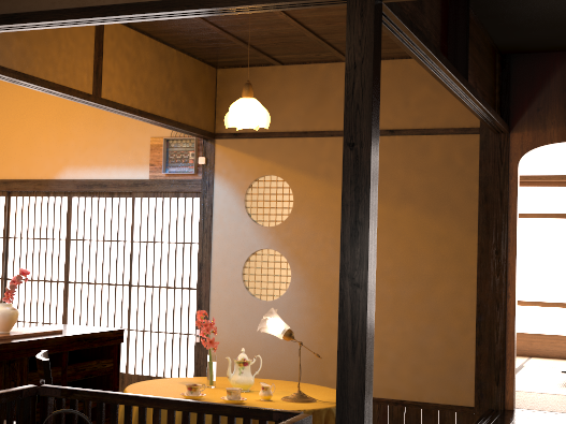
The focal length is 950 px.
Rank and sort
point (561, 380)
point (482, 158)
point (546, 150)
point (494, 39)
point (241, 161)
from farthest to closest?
point (546, 150) > point (561, 380) > point (241, 161) > point (482, 158) > point (494, 39)

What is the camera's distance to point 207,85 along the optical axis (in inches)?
306

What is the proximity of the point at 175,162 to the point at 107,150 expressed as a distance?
2.24 ft

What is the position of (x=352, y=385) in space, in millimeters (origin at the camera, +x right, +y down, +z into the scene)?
(244, 614, 3393)

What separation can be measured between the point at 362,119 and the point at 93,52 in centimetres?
313

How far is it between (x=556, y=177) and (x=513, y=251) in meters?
4.25

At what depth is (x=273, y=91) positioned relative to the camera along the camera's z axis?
774 cm

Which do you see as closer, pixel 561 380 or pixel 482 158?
pixel 482 158

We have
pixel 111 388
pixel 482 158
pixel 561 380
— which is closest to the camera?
pixel 111 388

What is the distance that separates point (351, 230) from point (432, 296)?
12.9 feet

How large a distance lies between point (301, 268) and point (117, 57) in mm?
2302

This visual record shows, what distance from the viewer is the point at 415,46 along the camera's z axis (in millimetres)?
4289

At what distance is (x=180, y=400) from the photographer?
3.57m

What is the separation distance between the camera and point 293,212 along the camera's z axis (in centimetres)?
763

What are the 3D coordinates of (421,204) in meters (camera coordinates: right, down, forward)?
(1.04, -0.06, 7.29)

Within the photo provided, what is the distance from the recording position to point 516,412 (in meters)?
6.90

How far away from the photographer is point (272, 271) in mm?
9465

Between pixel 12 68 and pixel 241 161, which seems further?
pixel 241 161

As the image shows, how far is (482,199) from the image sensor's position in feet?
23.4

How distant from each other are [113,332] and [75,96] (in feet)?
5.08

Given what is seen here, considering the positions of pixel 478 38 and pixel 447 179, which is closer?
pixel 478 38

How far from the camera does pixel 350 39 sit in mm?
3463

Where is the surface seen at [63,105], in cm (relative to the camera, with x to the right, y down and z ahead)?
(-197, -96, 842)
